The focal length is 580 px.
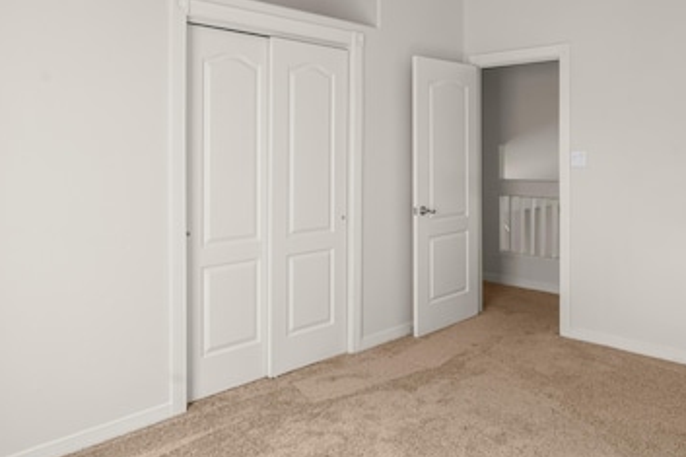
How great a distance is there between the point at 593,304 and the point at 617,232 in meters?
0.53

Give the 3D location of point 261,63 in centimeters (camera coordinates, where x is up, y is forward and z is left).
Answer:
(95, 328, 46)

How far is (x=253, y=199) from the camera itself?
3361mm

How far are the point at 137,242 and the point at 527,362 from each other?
238cm

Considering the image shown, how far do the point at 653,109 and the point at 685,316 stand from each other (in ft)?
4.28

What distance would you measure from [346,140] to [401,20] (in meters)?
0.98

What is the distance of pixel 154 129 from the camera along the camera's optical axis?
2.86 meters

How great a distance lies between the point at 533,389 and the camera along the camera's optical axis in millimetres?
3218

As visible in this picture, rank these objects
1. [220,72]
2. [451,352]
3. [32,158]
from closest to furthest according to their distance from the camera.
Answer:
[32,158] → [220,72] → [451,352]

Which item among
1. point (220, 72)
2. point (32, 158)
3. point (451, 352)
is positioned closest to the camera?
point (32, 158)

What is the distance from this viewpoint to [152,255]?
292 cm

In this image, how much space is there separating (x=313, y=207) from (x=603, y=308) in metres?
2.08

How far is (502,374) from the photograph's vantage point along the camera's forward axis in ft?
11.3

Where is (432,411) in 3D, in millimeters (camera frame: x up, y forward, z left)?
(-902, 2990, -460)

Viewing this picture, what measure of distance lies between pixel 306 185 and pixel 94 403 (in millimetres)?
1552

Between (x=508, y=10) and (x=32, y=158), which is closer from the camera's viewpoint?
(x=32, y=158)

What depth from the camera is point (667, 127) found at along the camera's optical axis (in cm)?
344

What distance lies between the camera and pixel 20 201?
2.52 meters

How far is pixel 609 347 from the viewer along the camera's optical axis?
152 inches

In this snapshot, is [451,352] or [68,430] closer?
[68,430]

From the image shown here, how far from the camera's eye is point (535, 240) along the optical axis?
17.8 ft

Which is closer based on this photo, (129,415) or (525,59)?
(129,415)

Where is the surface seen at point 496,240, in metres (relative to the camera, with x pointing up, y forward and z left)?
(-0.11, 5.83, -1.58)
